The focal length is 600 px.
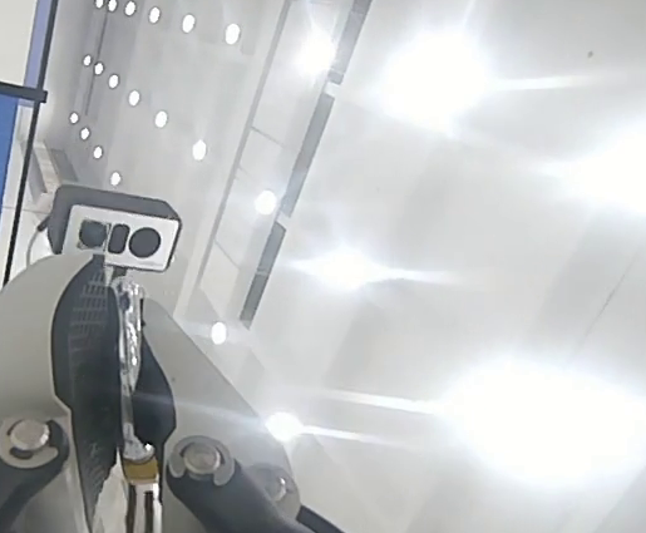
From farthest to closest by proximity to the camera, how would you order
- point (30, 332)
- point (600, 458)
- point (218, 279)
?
point (218, 279) > point (600, 458) > point (30, 332)

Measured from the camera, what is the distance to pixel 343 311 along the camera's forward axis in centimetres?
535.8

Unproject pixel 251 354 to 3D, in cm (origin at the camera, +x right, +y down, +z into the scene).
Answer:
(-67.0, 85.1, 590.0)

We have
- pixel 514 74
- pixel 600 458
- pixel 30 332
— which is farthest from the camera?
pixel 514 74

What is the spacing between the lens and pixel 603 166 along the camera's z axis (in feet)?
14.499

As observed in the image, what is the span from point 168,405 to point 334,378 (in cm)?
531.9

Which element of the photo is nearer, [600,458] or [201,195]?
[600,458]

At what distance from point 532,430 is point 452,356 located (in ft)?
2.337

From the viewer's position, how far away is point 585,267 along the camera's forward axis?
14.522 ft

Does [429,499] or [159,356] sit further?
[429,499]

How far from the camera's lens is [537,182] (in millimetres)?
4615

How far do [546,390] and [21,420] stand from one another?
4.705 meters

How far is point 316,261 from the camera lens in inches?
218.24

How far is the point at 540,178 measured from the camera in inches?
181.03

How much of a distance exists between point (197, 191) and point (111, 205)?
639.9 cm

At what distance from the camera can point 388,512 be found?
4945 mm

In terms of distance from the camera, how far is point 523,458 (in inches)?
176.87

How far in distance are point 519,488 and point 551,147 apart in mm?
2303

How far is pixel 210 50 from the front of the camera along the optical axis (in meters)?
6.526

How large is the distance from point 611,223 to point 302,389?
8.558 feet

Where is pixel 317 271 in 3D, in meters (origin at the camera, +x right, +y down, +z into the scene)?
(-0.048, 0.046, 5.539)

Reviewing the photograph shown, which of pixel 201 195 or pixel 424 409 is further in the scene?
pixel 201 195

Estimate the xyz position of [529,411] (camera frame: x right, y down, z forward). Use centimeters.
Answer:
(136.2, 99.1, 450.7)
